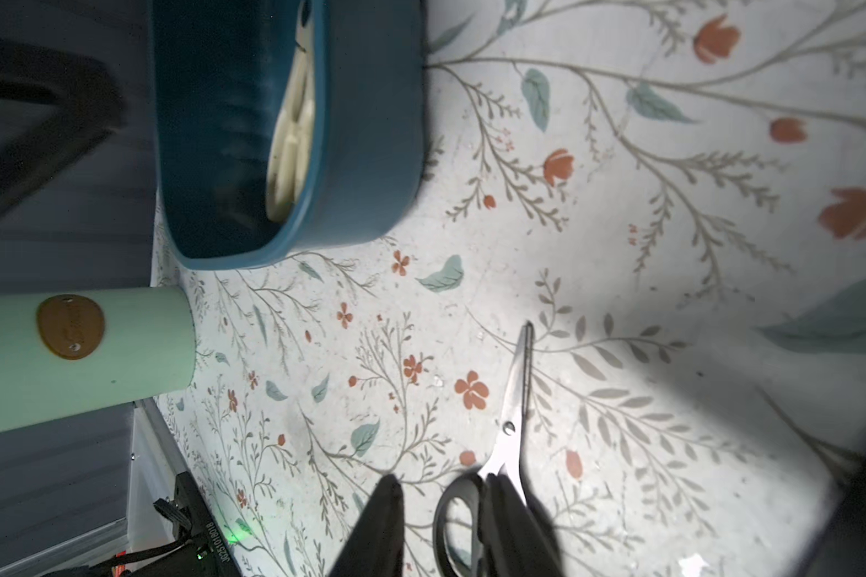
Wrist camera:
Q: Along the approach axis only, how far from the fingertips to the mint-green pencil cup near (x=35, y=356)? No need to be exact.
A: 16 cm ahead.
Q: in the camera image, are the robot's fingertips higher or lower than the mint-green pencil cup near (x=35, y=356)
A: The robot's fingertips are lower in the camera image.
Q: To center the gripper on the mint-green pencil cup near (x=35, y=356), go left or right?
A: Left, that's it.
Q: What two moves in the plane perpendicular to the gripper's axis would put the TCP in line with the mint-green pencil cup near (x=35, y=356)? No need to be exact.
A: It's 32 cm to the left and 9 cm down.
